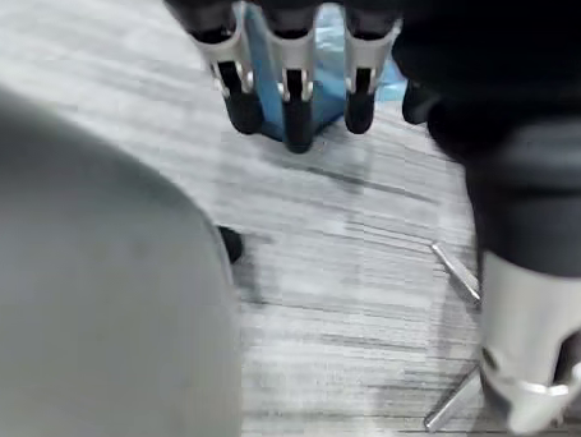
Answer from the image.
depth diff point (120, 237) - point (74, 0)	-42.2cm
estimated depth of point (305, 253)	62.9cm
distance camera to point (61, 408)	12.0cm
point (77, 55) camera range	56.6cm
